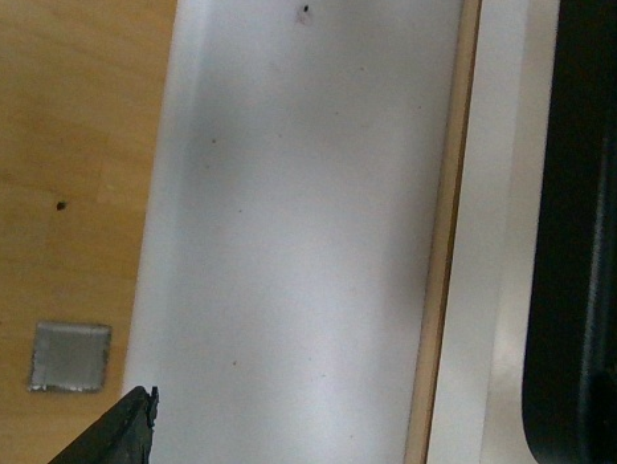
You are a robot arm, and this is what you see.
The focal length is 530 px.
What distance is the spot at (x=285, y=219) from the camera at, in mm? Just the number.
268
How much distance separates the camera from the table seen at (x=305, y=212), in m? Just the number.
0.274
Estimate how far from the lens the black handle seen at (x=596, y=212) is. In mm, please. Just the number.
95
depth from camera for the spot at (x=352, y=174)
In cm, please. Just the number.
29.3
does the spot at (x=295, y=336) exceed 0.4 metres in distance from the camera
No.
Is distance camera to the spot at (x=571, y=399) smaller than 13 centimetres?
Yes.
